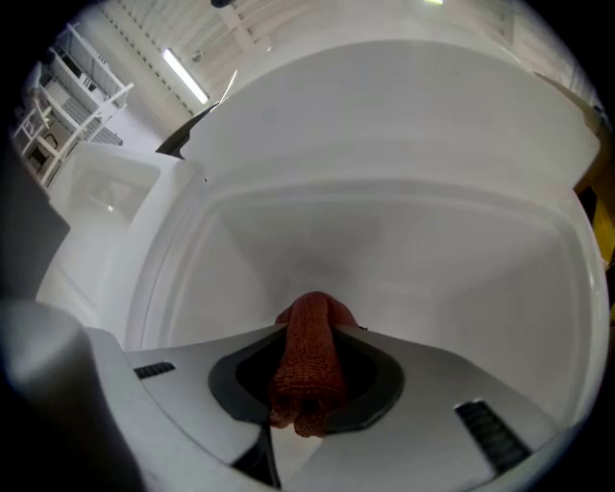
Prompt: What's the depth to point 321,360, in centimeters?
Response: 6.2

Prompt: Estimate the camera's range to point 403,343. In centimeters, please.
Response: 6.0

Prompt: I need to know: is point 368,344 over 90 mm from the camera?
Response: Nope.

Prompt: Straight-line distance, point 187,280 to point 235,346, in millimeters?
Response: 69

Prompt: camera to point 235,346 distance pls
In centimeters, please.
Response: 6.3

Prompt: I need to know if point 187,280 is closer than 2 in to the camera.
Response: Nope.

